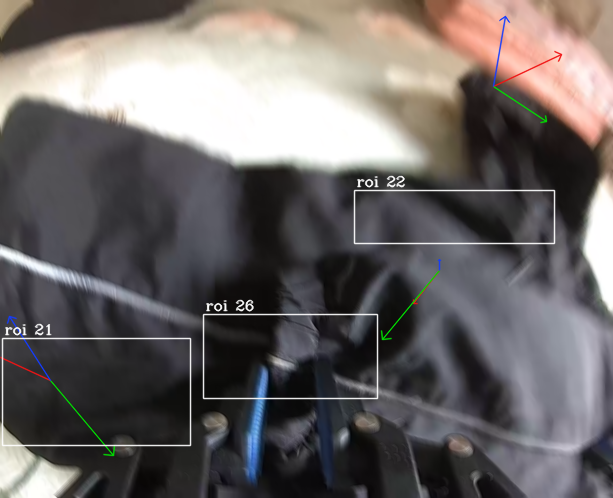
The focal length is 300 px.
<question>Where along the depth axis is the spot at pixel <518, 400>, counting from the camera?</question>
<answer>About 5.3 inches.</answer>
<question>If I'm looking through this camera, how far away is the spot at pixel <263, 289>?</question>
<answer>That's 5.8 inches.</answer>
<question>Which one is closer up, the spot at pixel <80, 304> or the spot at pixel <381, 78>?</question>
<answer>Closer: the spot at pixel <80, 304></answer>
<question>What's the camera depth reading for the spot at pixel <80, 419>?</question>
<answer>Around 3.8 inches.</answer>
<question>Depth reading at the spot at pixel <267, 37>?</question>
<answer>I'd estimate 14.5 inches.</answer>
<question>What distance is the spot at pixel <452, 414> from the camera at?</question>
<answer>5.1 inches.</answer>
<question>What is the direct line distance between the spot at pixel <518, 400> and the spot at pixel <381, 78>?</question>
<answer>The distance is about 15.6 inches.</answer>
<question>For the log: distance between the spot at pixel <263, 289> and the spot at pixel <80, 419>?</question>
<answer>About 4.6 inches apart.</answer>
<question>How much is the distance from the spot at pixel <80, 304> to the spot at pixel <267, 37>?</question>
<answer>It comes to 17.0 inches.</answer>
